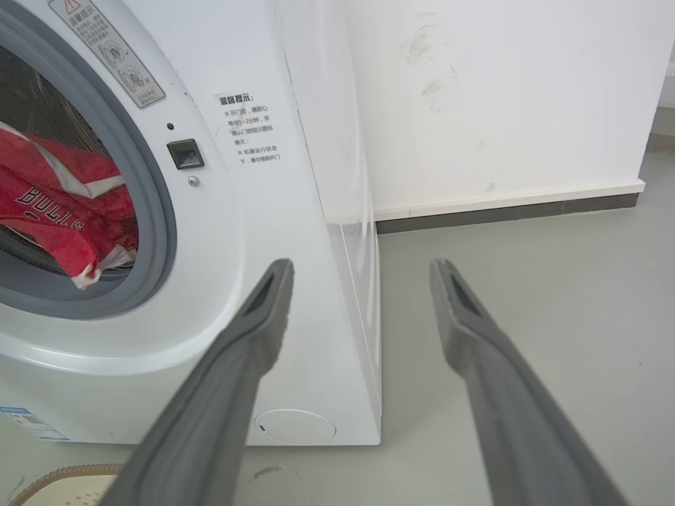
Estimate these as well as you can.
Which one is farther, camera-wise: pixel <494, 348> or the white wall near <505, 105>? the white wall near <505, 105>
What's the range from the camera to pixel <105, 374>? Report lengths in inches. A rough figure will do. 17 in
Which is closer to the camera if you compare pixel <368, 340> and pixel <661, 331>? pixel <368, 340>
